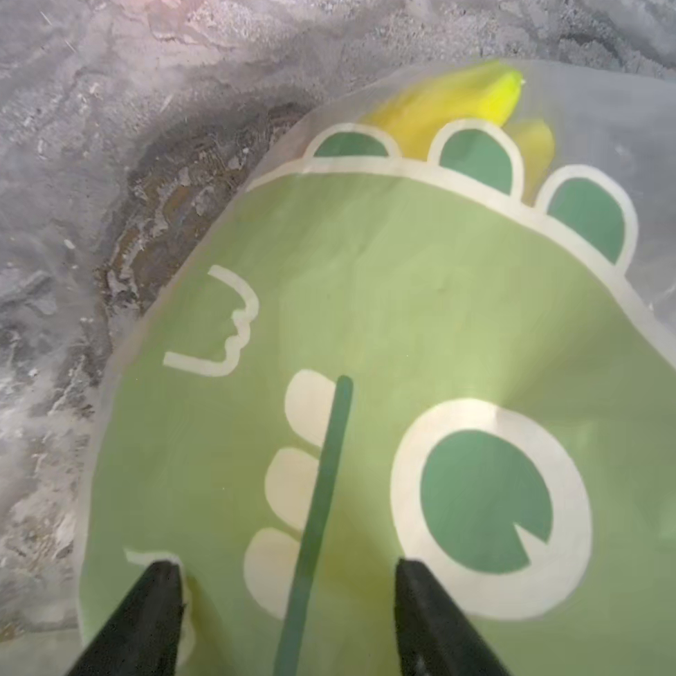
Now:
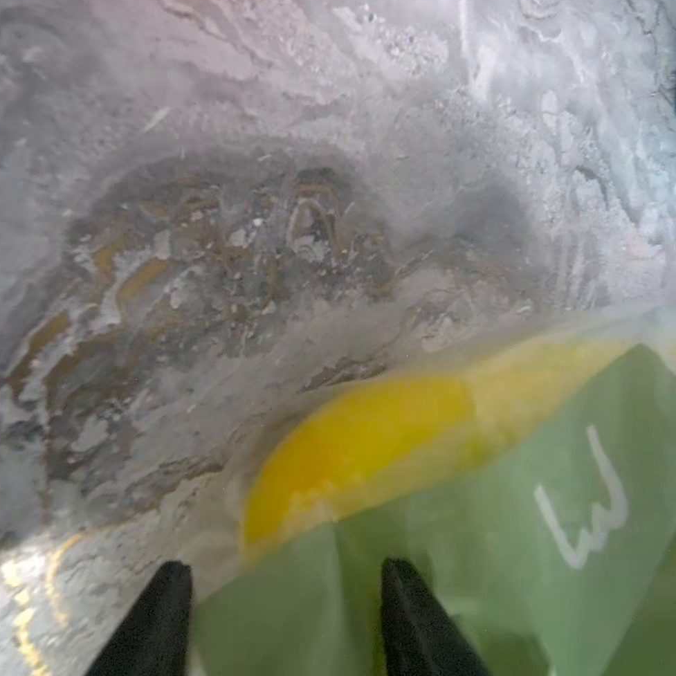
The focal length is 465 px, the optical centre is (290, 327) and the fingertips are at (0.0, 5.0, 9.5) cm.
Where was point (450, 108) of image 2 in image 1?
[392, 30]
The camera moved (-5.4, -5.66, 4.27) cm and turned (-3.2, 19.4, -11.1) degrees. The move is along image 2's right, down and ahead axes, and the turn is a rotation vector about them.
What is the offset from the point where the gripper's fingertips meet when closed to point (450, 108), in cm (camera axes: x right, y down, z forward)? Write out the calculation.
Same point in image 1: (392, 30)
Lens distortion: small
Without the rotation = (392, 30) rotated by (3.2, -19.4, 11.1) degrees = (292, 14)
Parallax in x = 292 − 450 = -158 px
Pixels from centre = 292 − 290 = 2 px
Depth = (focal length × move right − pixels from centre × move ahead) ÷ parallax = (465 × (-5.4) − 2 × 4.27) ÷ (-158) = (-2511 − 8.54) ÷ (-158) = -2519.54 ÷ (-158) = 15.9 cm
Right of the camera ≈ 5.5 cm
Down from the camera ≈ -7.0 cm
From the fingertips = (right, down, depth) − fingertips = (5.5, -7.0, 15.9) − (0.0, 5.0, 9.5) = (5.5, -12.0, 6.4) cm
Between the fingers? no
